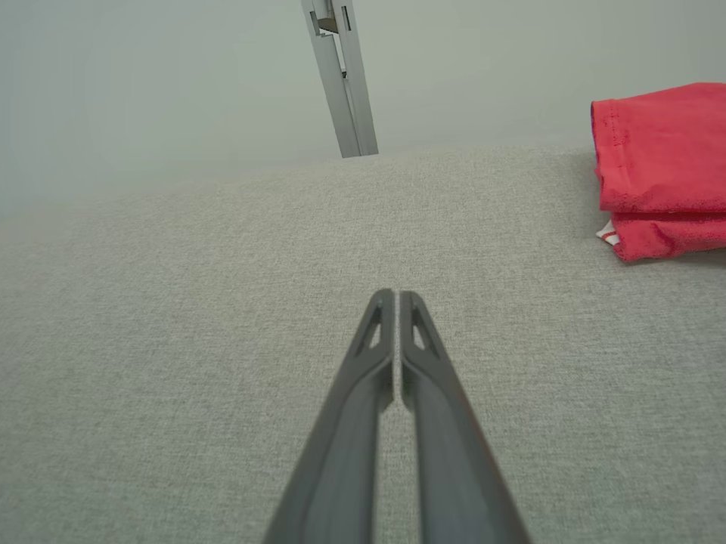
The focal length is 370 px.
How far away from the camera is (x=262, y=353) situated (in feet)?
0.71

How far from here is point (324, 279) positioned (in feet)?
0.83

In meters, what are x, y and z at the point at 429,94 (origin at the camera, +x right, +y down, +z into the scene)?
(0.120, -0.316, 0.655)

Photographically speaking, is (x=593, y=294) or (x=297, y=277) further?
(x=297, y=277)

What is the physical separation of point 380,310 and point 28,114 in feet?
3.35

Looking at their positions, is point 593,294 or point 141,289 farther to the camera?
point 141,289

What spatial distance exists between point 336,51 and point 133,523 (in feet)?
2.24

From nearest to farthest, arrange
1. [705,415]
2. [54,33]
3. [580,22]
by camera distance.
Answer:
[705,415] → [580,22] → [54,33]

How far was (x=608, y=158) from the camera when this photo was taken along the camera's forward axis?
0.24 meters

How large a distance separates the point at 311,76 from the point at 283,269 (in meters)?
0.53

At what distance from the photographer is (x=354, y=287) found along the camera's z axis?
24.1 cm

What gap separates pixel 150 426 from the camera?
0.20m

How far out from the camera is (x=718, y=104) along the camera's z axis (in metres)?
0.23

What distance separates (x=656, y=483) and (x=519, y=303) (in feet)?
0.32

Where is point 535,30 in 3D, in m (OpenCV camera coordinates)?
(0.276, -0.388, 0.572)

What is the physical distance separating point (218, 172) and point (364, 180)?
55.3 cm

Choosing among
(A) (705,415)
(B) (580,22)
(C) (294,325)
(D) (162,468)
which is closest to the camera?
(A) (705,415)

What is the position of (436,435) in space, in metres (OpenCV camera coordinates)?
(0.013, 0.028, 0.064)

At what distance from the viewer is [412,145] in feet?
2.33

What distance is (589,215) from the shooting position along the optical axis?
0.823 feet

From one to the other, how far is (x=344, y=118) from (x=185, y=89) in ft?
0.99

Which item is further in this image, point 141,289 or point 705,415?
point 141,289

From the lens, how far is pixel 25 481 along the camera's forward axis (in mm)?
196
